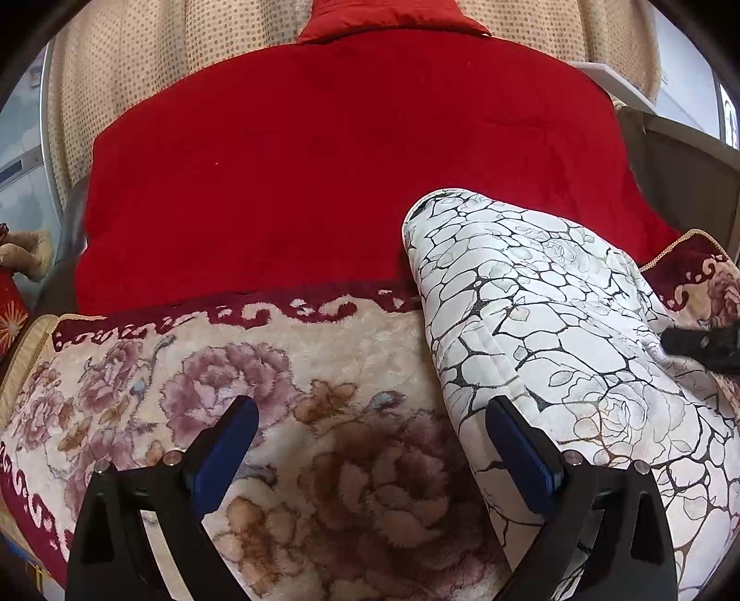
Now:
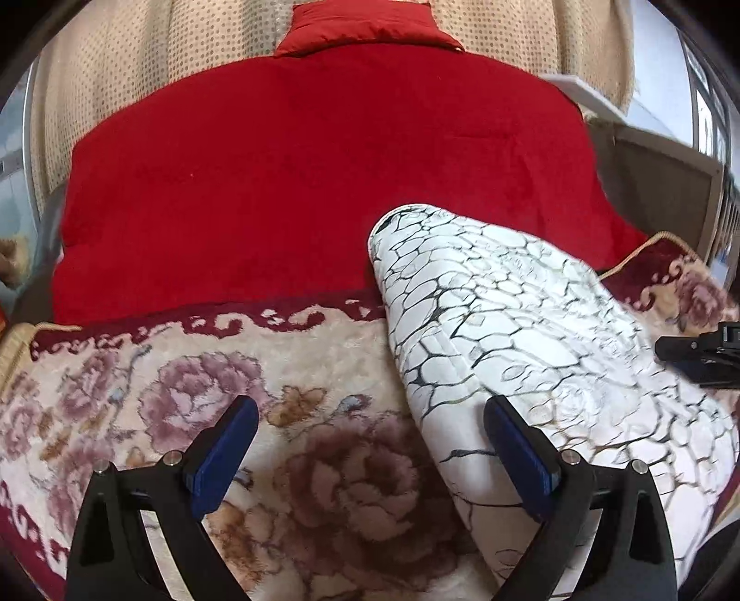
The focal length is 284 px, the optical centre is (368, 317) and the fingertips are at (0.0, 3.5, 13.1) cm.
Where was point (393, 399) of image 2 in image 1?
[427, 397]
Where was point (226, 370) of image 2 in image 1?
[253, 361]
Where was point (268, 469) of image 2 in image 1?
[293, 467]
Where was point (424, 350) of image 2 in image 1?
[464, 347]
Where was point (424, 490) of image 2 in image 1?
[454, 496]
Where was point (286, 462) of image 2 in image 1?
[313, 460]
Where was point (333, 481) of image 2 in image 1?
[361, 482]
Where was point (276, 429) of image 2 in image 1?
[303, 425]
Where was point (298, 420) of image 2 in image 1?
[327, 416]
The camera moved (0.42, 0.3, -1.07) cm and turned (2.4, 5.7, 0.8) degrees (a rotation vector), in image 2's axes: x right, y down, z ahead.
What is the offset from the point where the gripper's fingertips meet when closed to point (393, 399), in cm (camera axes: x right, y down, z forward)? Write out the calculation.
In image 1: (427, 397)
Lens distortion: small
Corrected for the turn = (427, 397) rotated by (-2.4, -5.7, -0.8) degrees = (400, 408)
Shift in y = 408 − 399 = 9 px, too small to triangulate
Depth by eye ≈ 20.1 cm
Right of the camera ≈ 1.8 cm
Down from the camera ≈ 6.0 cm
From the fingertips = (right, down, depth) − fingertips = (1.8, 6.0, 20.1) − (0.0, 3.5, 13.1) = (1.8, 2.5, 7.0) cm
Between the fingers? no
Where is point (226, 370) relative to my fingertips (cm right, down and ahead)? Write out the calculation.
In image 1: (253, 361)
Lens distortion: too large to triangulate
Depth by eye ≈ 23.9 cm
Right of the camera ≈ -13.2 cm
Down from the camera ≈ 4.9 cm
From the fingertips = (right, down, depth) − fingertips = (-13.2, 4.9, 23.9) − (0.0, 3.5, 13.1) = (-13.2, 1.4, 10.8) cm
Between the fingers? no
